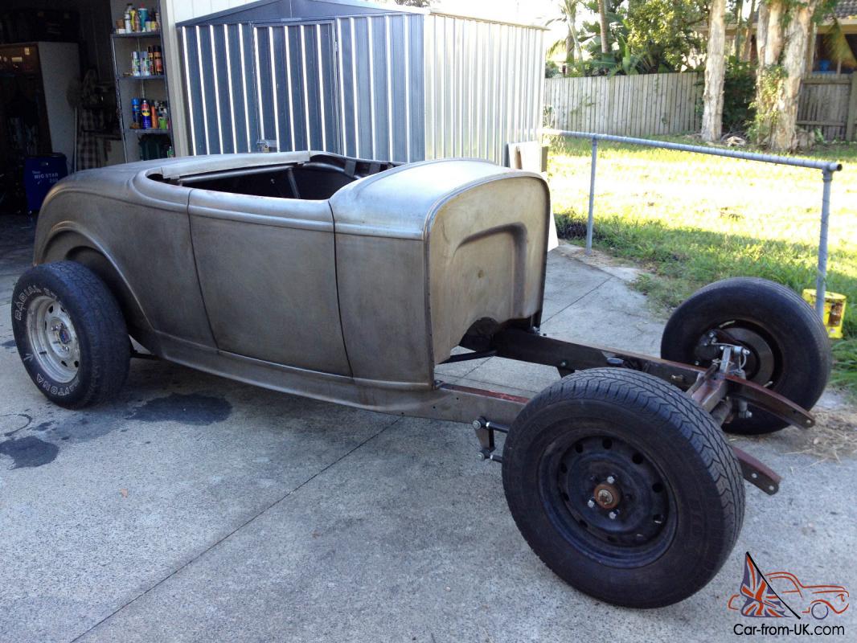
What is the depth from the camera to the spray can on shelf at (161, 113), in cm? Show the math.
Edges: (161, 100), (164, 130)
Physical size across the line of sight ≈ 34.3 cm
Size in pixels = √((164 - 161)² + (130 - 100)²) = 30 px
Focal length ≈ 770 px
Depth = focal length × physical size / size in pixels = 770 × 34.3 / 30 = 880.4 cm
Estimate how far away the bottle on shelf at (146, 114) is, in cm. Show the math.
Edges: (144, 99), (147, 129)
Physical size across the line of sight ≈ 35.0 cm
Size in pixels = √((147 - 144)² + (129 - 99)²) = 30 px
Depth = focal length × physical size / size in pixels = 770 × 35.0 / 30 = 898.3 cm
